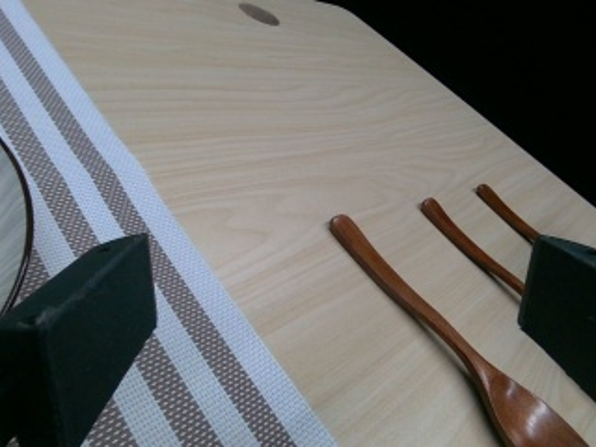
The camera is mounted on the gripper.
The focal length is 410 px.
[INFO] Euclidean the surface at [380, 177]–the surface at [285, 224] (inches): 4.5
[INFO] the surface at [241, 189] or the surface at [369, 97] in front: surface at [241, 189]
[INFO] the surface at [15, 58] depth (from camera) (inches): 9.2
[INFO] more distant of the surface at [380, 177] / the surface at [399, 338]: surface at [380, 177]
